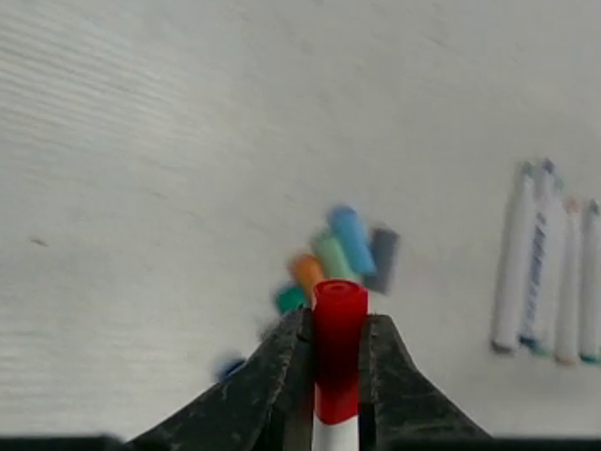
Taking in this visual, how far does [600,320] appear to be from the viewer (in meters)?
0.431

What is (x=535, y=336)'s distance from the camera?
38.9cm

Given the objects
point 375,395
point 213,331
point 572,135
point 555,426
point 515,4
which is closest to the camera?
point 375,395

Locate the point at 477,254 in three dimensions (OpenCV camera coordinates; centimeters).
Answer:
(9.9, 1.6, 36.6)

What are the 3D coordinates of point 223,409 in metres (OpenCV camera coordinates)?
(-0.010, 0.025, 0.091)

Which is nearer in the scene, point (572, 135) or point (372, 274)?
point (372, 274)

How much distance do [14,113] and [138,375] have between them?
10.7 centimetres

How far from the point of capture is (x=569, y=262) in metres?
0.403

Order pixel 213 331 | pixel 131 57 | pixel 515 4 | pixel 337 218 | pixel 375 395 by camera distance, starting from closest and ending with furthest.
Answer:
pixel 375 395
pixel 131 57
pixel 213 331
pixel 337 218
pixel 515 4

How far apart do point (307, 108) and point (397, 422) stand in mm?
222

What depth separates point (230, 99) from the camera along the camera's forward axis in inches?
10.70

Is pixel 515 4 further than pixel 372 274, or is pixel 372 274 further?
pixel 515 4

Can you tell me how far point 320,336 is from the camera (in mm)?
133

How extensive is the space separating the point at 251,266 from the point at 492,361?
180 mm

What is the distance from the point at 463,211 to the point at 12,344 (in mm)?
225

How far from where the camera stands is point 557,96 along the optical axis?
38.4 centimetres

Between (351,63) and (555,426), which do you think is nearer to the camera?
(351,63)

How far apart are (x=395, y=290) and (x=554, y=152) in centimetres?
14.0

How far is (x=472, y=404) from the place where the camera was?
0.384 meters

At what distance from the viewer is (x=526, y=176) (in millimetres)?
374

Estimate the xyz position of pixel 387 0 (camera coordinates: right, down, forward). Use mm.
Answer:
(40, -103, 307)

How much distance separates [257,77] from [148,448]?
0.219 meters

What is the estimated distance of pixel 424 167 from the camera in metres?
0.334
